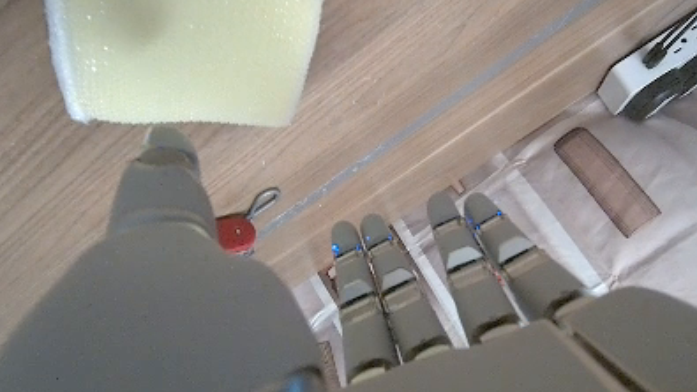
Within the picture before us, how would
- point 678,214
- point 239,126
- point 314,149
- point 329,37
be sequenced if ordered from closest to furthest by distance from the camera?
point 329,37
point 239,126
point 314,149
point 678,214

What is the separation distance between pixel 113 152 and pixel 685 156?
0.636m

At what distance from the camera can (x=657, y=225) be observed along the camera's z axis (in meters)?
0.491

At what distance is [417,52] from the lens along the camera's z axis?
293 mm

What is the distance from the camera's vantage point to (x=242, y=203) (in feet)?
1.166

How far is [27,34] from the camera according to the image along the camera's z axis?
16.9 centimetres

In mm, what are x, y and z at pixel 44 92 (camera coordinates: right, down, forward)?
(-132, -40, 191)

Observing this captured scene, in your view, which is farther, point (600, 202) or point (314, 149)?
point (600, 202)

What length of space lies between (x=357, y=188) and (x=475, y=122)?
15.7cm

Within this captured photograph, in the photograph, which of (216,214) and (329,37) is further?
(216,214)

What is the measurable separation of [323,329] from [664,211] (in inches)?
20.70

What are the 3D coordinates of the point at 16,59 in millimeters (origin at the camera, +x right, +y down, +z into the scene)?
(-130, -48, 174)

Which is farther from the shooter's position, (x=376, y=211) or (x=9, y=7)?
(x=376, y=211)

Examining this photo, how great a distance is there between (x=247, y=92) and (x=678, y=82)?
56.2cm

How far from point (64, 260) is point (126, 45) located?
195 millimetres

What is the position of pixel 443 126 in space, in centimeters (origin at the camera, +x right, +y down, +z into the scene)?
(10.4, -6.7, 42.7)

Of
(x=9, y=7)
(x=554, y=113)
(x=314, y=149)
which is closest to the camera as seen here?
(x=9, y=7)

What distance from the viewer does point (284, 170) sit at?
34.3 cm

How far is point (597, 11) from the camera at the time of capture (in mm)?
374

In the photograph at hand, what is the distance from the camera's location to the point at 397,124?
0.371 meters

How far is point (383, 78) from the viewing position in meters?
0.302

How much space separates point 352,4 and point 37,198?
8.02 inches

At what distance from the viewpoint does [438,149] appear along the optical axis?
1.568 feet
